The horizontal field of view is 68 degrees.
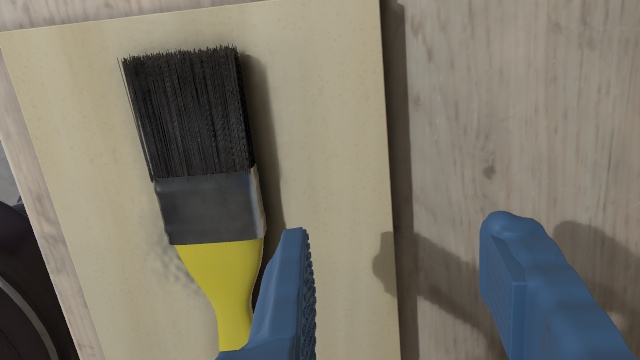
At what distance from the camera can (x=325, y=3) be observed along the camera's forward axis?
214 millimetres

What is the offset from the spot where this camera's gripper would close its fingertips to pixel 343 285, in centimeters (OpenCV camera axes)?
(1.6, 2.4, 6.7)

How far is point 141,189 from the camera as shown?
251mm

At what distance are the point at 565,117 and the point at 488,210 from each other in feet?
0.205

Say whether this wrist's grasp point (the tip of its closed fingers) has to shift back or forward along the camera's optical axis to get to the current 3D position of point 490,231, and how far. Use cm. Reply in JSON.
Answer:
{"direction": "back", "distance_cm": 2.4}

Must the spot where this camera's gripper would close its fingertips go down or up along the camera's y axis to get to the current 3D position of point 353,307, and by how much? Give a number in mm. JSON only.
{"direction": "down", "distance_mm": 38}

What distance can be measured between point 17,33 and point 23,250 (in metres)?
0.273

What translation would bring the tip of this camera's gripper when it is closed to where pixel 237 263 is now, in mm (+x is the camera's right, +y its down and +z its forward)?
(-40, 8, 47)

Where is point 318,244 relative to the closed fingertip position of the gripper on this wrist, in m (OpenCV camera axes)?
(0.002, 0.000, 0.058)

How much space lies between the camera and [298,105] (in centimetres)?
23.1

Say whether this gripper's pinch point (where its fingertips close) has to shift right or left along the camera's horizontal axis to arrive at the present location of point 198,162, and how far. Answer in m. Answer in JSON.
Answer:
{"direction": "left", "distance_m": 0.055}

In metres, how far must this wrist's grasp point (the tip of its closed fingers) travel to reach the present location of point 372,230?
0.062

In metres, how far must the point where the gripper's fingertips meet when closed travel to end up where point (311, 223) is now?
0.055

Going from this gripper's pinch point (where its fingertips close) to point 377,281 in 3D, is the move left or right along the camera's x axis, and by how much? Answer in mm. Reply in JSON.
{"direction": "right", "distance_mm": 35}

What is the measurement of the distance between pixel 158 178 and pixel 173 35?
6.8cm

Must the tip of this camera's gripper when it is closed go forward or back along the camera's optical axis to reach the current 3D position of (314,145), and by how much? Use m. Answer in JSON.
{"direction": "forward", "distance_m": 0.038}

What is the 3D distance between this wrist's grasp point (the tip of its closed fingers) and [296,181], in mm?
57

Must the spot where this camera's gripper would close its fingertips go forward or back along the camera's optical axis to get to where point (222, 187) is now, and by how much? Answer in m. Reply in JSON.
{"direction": "forward", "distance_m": 0.029}

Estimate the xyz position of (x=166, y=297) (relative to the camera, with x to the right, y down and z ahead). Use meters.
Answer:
(-0.088, 0.068, 0.275)

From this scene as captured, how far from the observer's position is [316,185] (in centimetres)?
24.6
